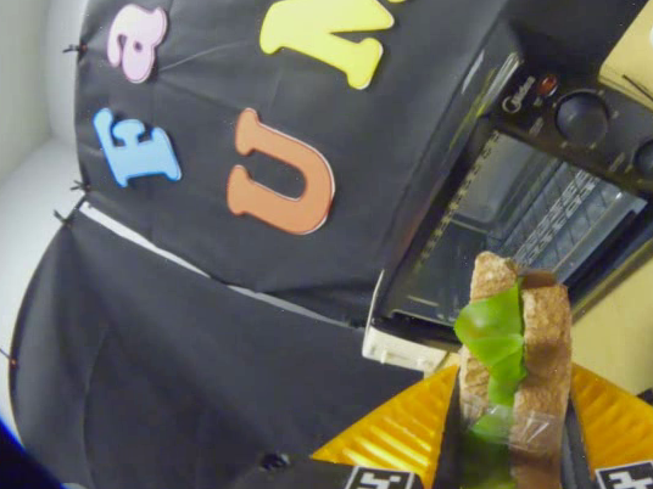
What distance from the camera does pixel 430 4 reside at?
565mm

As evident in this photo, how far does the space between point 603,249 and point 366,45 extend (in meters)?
0.610

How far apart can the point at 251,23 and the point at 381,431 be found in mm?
861

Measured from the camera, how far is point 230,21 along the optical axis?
726 millimetres

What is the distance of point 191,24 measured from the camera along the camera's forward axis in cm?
75.7

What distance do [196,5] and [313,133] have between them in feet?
1.532

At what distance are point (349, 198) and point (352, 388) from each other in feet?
2.105

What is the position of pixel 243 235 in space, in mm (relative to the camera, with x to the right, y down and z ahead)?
(-233, -23, 1072)

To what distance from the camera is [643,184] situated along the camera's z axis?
220 millimetres

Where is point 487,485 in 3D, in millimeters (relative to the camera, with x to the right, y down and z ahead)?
(37, 84, 92)

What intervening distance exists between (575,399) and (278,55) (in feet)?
2.755

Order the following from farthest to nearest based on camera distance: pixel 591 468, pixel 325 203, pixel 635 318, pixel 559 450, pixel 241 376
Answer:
pixel 241 376 → pixel 325 203 → pixel 635 318 → pixel 559 450 → pixel 591 468

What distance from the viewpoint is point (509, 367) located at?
3.91 inches

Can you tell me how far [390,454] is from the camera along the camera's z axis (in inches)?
3.45

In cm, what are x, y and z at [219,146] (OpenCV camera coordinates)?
(-28.2, -25.6, 93.8)

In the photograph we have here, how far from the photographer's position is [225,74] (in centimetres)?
80.7

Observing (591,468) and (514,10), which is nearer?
(591,468)

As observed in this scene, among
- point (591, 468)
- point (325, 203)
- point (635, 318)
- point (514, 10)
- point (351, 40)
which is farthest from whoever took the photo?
point (325, 203)

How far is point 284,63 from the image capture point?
2.465 ft

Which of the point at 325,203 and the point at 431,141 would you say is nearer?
the point at 431,141

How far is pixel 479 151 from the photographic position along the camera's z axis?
0.847 ft

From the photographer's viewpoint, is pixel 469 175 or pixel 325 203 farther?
pixel 325 203

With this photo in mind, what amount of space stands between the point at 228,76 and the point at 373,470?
90.3 centimetres
